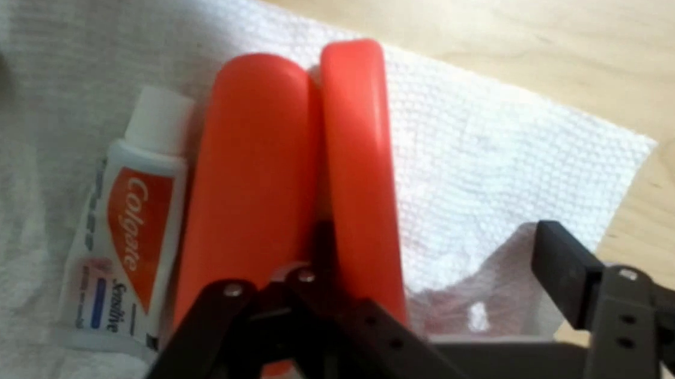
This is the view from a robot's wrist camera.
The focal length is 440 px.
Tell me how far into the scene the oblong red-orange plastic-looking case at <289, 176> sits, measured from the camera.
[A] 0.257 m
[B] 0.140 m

B

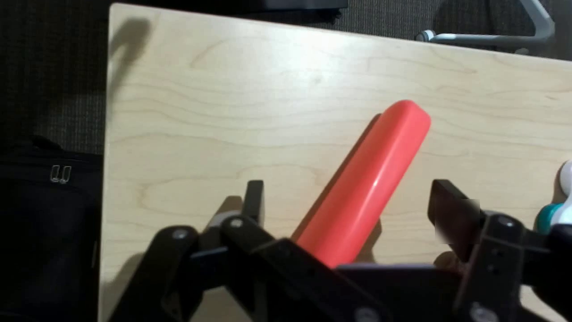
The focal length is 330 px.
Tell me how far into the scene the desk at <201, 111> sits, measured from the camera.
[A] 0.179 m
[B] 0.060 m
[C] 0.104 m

A

